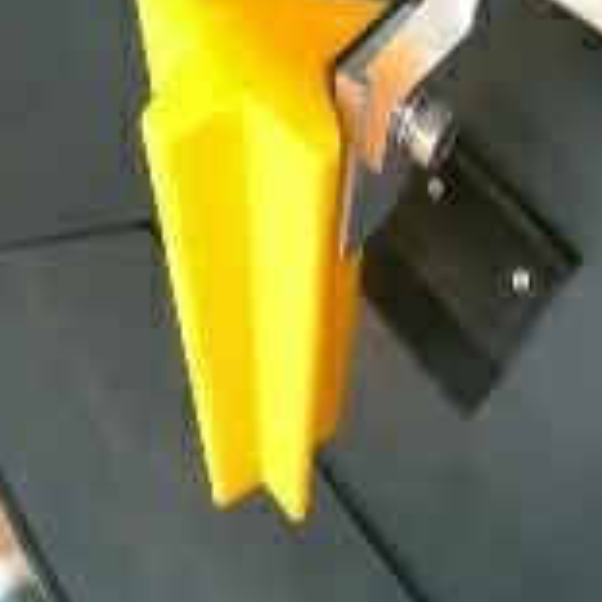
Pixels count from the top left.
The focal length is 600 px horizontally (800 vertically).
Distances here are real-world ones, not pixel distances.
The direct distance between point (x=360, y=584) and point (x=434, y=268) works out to 192 mm.
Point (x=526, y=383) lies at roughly 432 mm from the camera.
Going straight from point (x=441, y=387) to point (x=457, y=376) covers 13 mm.
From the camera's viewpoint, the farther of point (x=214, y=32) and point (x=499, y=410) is point (x=499, y=410).
